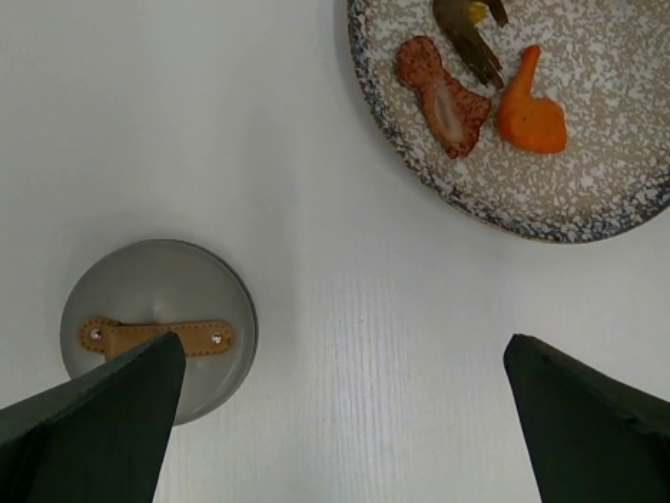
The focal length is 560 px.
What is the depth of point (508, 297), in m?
0.37
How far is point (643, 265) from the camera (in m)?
0.39
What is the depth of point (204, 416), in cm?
33.3
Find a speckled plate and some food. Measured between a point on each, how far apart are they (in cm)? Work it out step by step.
Speckled plate: at (637, 62), depth ≈ 38.4 cm
Food: at (457, 112), depth ≈ 35.1 cm
Offset across the image ≈ 14.0 cm
Depth offset = 38.4 − 35.1 = 3.3 cm
Straight-line distance = √(offset across the image² + depth offset²) = √(14.0² + 3.3²) = 14.4 cm
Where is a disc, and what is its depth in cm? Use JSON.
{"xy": [155, 281], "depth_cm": 30.8}
